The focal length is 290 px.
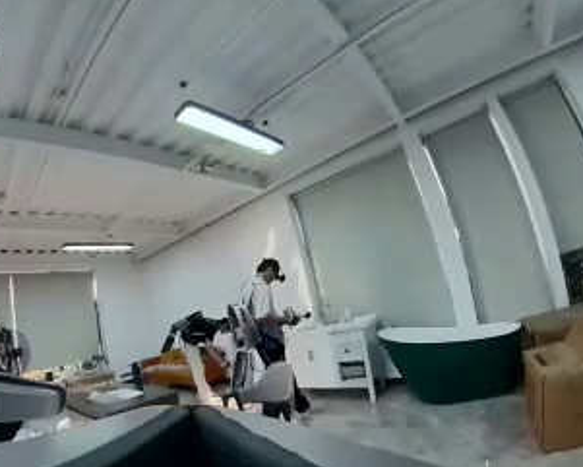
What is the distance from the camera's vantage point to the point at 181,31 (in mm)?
1662

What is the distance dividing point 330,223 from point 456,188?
1537mm

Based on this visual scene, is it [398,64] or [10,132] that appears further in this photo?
[398,64]

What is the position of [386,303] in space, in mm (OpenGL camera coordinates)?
(1128, -787, -3502)

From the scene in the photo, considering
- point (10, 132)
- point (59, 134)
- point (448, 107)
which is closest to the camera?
point (10, 132)

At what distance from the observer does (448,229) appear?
10.393 ft

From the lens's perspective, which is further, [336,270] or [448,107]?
[336,270]

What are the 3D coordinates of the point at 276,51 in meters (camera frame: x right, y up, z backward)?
(-0.048, 1.392, -2.138)

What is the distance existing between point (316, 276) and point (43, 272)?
5002mm

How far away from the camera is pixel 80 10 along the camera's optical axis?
1192 mm

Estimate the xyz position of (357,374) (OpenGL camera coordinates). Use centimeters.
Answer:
(74.6, -143.9, -297.9)

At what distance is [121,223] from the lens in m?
4.183

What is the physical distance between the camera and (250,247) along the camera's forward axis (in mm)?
4455

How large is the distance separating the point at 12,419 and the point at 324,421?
2.931 meters

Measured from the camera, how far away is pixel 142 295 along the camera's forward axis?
208.13 inches

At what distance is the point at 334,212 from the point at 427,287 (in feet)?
4.735

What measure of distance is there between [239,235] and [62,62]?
3.452 m

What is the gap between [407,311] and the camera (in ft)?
11.059

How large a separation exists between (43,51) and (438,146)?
149.09 inches

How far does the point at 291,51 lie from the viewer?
2187mm

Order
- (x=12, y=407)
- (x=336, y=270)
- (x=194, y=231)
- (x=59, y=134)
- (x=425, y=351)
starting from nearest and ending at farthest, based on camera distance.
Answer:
(x=12, y=407) → (x=59, y=134) → (x=425, y=351) → (x=336, y=270) → (x=194, y=231)

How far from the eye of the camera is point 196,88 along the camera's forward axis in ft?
7.276

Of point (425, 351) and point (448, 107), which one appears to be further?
point (448, 107)
